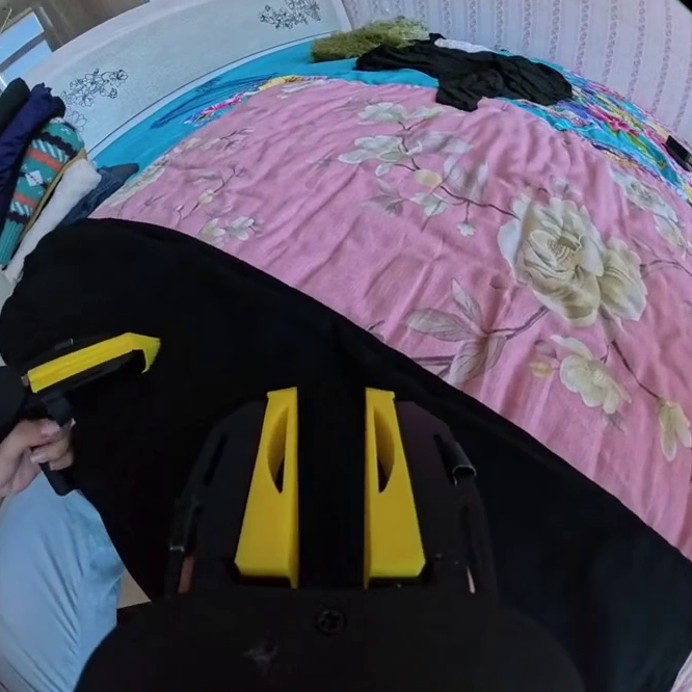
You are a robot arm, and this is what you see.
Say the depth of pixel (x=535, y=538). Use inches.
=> Roughly 6.0 inches
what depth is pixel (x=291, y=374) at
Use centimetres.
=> Roughly 23.6 centimetres
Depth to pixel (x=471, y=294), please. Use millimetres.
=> Roughly 269 millimetres
